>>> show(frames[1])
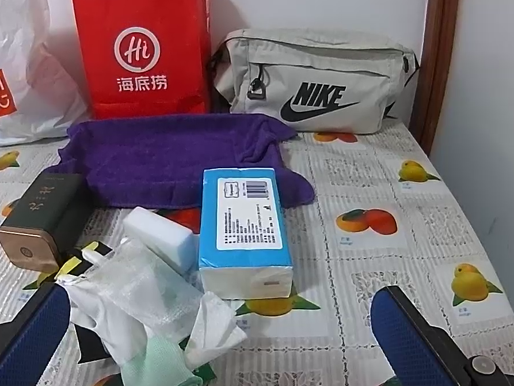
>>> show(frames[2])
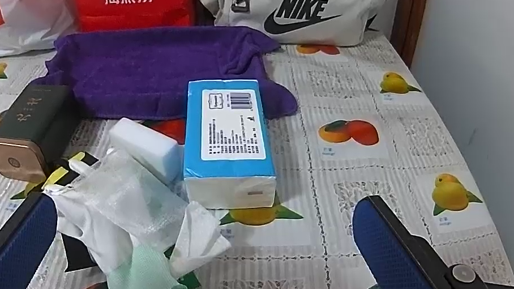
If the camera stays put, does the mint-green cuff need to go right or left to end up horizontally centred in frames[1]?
right
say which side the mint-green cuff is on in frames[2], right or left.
left
